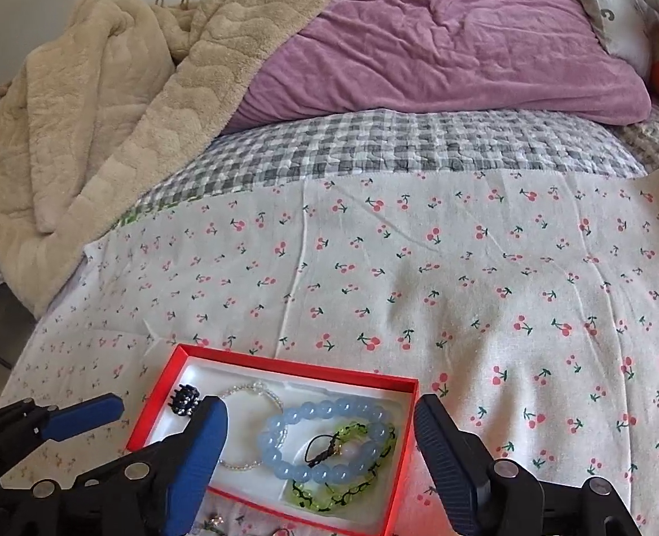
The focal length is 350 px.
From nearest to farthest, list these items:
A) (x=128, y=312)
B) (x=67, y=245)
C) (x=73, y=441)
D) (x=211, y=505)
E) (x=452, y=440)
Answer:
(x=452, y=440) → (x=211, y=505) → (x=73, y=441) → (x=128, y=312) → (x=67, y=245)

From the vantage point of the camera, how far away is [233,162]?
0.466 meters

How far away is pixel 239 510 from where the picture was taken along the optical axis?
0.633 feet

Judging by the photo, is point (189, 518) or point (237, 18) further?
point (237, 18)

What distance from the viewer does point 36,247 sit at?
1.832ft

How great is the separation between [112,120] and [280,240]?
61.1 centimetres

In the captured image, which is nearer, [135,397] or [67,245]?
[135,397]

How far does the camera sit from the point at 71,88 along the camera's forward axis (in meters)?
0.518

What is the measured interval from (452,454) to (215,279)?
324 mm

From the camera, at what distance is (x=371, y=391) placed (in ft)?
0.656

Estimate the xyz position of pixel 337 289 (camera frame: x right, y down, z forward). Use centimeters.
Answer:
(0.7, 1.9, 31.0)

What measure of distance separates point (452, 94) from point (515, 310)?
0.396 m

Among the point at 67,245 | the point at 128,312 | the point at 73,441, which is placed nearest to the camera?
the point at 73,441

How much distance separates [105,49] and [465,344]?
0.905m

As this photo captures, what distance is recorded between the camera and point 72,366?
33.9cm

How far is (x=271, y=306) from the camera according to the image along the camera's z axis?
0.315 m

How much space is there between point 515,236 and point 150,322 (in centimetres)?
38.0

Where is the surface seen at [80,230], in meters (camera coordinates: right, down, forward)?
(-0.437, -0.081, 0.499)

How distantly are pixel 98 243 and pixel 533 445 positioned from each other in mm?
630

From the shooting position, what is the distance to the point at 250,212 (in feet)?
1.279

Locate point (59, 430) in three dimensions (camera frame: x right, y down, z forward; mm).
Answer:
(-161, 90, 143)

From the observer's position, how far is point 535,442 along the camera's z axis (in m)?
0.177

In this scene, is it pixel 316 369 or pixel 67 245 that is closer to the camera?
pixel 316 369
